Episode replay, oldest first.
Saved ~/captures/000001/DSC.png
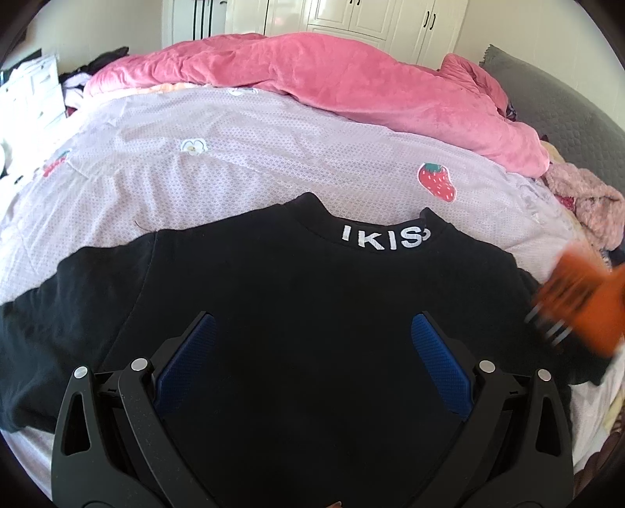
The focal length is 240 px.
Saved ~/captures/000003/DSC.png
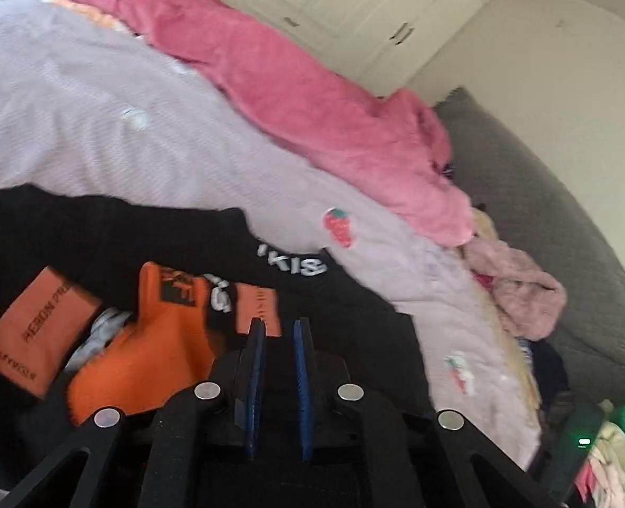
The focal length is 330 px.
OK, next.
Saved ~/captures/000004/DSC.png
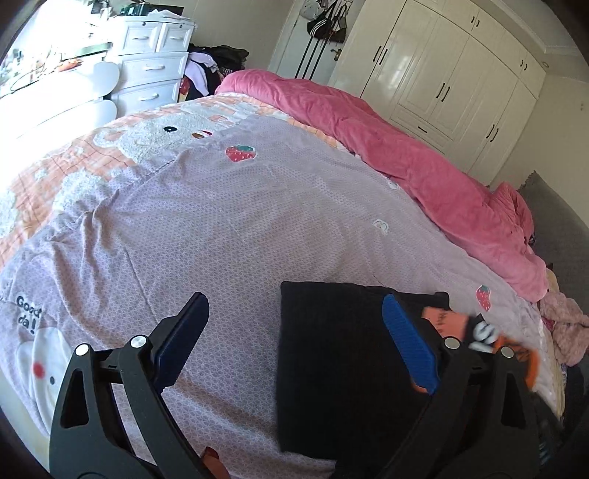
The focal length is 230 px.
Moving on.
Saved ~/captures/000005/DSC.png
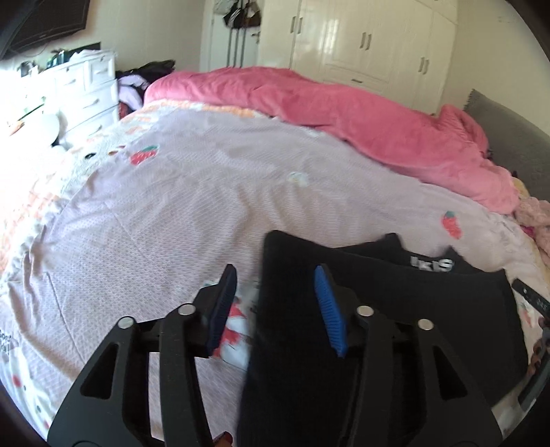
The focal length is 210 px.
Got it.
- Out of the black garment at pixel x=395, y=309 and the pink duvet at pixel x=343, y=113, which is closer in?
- That's the black garment.
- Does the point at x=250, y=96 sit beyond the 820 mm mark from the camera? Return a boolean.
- false
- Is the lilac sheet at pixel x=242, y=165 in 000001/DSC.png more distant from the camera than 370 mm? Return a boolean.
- false
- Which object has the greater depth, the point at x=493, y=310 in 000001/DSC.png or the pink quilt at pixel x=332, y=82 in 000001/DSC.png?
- Looks like the pink quilt at pixel x=332, y=82 in 000001/DSC.png.
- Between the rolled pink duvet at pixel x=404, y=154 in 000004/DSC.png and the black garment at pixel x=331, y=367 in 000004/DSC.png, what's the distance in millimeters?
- About 584 mm apart.
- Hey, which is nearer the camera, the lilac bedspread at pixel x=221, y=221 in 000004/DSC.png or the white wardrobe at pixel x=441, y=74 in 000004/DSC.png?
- Closer: the lilac bedspread
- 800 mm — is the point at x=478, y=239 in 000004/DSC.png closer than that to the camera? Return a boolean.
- true
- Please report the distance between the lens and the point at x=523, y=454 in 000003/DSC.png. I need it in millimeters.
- The camera is 487 mm from the point at x=523, y=454 in 000003/DSC.png.
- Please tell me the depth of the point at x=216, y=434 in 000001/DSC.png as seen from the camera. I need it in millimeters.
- The camera is 91 mm from the point at x=216, y=434 in 000001/DSC.png.
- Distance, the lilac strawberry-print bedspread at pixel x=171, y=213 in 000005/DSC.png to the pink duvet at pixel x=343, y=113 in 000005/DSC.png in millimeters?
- About 455 mm apart.
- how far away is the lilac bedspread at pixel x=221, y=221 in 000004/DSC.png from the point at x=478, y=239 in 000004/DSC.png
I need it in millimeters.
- I get 576 mm.
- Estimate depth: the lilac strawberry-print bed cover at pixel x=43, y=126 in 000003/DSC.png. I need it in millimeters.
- About 198 mm.
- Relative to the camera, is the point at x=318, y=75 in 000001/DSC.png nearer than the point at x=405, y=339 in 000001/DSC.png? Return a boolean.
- false
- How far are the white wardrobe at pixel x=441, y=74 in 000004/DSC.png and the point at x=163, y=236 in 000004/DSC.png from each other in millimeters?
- Roughly 2816 mm.
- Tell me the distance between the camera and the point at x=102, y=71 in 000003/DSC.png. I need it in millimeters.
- Around 293 mm.
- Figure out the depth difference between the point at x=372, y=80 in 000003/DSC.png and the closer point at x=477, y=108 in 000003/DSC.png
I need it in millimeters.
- About 778 mm.
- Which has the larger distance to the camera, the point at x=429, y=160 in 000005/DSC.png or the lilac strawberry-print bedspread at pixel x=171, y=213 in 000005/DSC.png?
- the point at x=429, y=160 in 000005/DSC.png
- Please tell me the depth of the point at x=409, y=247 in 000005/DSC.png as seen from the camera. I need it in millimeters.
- That's 255 mm.
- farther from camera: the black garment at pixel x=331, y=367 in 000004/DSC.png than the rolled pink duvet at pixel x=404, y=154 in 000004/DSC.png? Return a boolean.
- false
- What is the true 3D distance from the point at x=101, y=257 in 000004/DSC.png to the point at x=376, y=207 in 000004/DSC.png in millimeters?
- It's about 434 mm.
